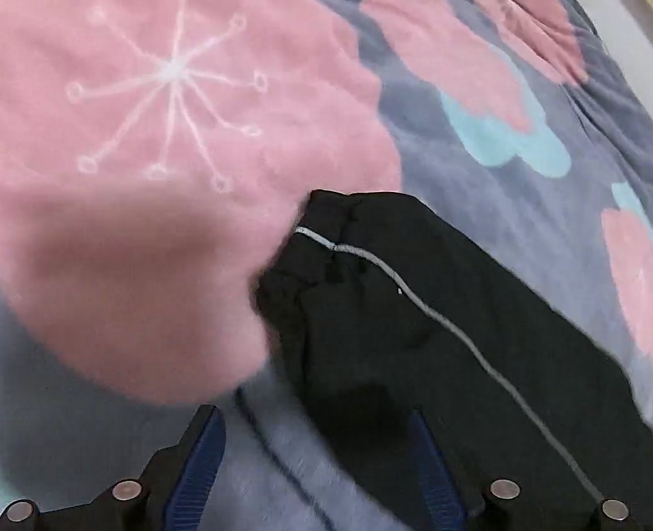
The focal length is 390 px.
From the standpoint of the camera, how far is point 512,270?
25.3cm

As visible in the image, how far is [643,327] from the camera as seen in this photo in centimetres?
35.8

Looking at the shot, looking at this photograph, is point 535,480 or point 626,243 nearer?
point 535,480

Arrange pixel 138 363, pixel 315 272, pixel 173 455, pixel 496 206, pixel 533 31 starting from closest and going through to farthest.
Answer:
pixel 173 455
pixel 138 363
pixel 315 272
pixel 496 206
pixel 533 31

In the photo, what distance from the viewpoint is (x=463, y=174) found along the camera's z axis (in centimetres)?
26.0

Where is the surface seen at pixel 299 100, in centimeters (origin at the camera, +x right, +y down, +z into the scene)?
(-1.4, -9.2, 20.5)

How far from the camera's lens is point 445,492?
0.245 feet

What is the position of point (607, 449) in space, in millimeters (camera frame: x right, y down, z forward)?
(237, 145, 237)

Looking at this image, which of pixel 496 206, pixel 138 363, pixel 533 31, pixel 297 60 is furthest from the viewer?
pixel 533 31

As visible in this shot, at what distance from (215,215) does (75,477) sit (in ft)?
0.403

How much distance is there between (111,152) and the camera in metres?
0.149

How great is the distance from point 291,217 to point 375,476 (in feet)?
0.417

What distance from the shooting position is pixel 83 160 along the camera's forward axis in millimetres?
143

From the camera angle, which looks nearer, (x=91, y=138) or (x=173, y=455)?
(x=173, y=455)

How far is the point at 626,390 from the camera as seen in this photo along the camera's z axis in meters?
0.272

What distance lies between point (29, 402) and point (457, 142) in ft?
0.978

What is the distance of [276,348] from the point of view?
16.2 cm

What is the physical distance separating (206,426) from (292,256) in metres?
0.094

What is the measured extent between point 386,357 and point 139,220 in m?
0.122

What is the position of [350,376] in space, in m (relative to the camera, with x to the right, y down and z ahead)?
(0.010, 0.047, 0.162)

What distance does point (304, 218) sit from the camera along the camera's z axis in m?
0.183

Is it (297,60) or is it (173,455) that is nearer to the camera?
(173,455)

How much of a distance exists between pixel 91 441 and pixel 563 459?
0.277 metres
